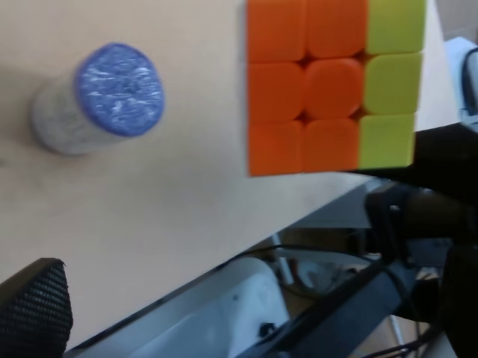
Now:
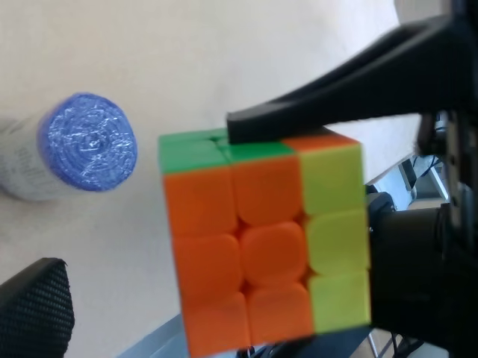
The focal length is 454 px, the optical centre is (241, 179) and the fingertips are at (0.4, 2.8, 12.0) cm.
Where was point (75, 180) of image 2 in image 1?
[105, 123]
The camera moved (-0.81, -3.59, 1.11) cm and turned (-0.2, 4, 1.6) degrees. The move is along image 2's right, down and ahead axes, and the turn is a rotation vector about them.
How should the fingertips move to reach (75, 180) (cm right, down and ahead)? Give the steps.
Match in image 1: (105, 123)
Lens distortion: small
Corrected for the turn = (105, 123) rotated by (0.2, -4, -1.6) degrees = (68, 124)
Disparity in y = 124 - 180 = -56 px
Pixels from centre = 124 - 179 = -55 px
Depth = (focal length * move down - pixels from centre * move ahead) / disparity = (454 * (-3.59) - (-55) * 1.11) / (-56) = (-1629.86 - (-61.05)) / (-56) = -1568.81 / (-56) = 28.0 cm
Right of the camera = (x - centre x) * depth / focal length = (75 - 241) * 28.0 / 454 = -10.2 cm
Down from the camera = (y - centre y) * depth / focal length = (180 - 179) * 28.0 / 454 = 0.1 cm
Offset = (right, down, depth) - fingertips = (-10.2, 0.1, 28.0) - (0.4, 2.8, 12.0) = (-10.6, -2.7, 16.0) cm
Between the fingers? no
